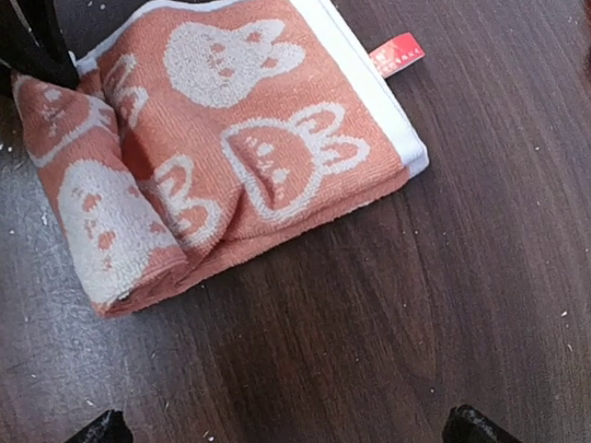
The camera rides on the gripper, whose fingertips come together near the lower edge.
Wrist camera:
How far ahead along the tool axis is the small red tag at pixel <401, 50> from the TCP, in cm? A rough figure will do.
Approximately 13cm.
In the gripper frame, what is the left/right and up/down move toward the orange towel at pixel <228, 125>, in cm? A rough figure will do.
The alignment correction needed for the orange towel at pixel <228, 125> in gripper coordinates is 3cm left and 7cm up.
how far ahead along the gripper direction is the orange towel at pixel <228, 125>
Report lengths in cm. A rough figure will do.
10cm ahead.
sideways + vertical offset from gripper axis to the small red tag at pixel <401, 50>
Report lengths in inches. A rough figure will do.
To center the small red tag at pixel <401, 50> on the tool axis, the gripper moves 2in right and 4in up.
